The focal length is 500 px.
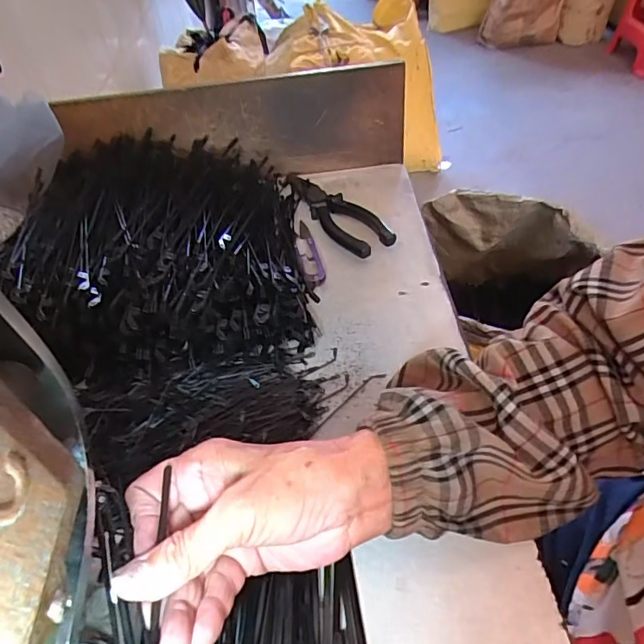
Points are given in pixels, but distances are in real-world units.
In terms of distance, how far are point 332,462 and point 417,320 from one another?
20.0cm

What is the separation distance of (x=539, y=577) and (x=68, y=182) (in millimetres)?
530

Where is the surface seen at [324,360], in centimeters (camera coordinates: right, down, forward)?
(0.2, 3.0, 40.0)

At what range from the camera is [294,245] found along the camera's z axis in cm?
50.6

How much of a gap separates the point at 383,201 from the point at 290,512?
38.8 cm

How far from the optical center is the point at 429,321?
0.417 meters

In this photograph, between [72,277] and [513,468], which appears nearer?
[513,468]

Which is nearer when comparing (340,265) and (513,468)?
(513,468)

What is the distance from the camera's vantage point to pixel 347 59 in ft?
4.123

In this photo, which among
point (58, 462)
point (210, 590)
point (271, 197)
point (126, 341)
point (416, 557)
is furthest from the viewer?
point (271, 197)

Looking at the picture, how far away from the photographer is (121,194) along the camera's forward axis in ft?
1.565

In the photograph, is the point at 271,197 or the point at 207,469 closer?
the point at 207,469

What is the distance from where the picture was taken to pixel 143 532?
9.72 inches

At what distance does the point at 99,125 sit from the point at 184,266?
0.868 feet

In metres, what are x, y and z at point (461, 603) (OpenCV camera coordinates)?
(0.076, 0.153, 0.275)

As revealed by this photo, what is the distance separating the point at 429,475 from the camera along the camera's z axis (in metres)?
0.257

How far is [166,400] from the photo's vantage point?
0.367m

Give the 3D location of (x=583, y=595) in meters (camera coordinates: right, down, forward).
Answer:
(0.180, 0.188, 0.347)

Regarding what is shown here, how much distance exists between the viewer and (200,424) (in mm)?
354

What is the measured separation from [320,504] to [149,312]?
0.710ft

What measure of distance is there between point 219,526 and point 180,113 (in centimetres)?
46.6

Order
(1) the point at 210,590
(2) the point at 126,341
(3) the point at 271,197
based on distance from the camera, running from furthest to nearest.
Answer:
(3) the point at 271,197 > (2) the point at 126,341 > (1) the point at 210,590

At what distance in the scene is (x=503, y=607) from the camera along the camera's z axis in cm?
27.2
